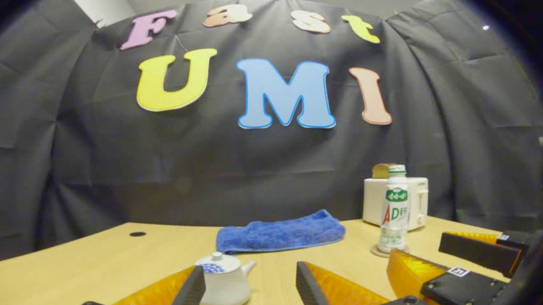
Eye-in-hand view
### How far does the folded blue towel located at 281,232 lie from the point of view of this shot in millimeters? No need to be exact. Reply in plain English.
Depth: 491 mm.

### Estimate the camera's range to the bottle located at 394,209. Answer in millimeters. No need to be exact. Reply in plain English.
About 353 mm.

### How far does the camera sit from the small white teapot located at 224,281 in millimeters? No need to be exact. Reply in plain English.
I'd say 203 mm.

